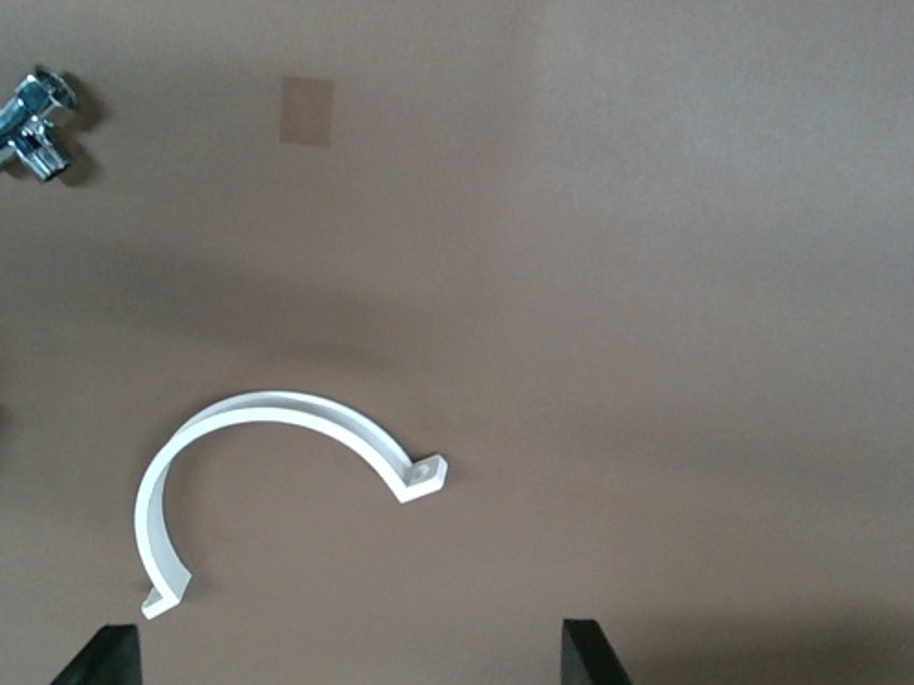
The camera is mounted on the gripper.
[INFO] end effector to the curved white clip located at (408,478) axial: 21 cm
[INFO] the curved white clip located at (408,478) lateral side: Right
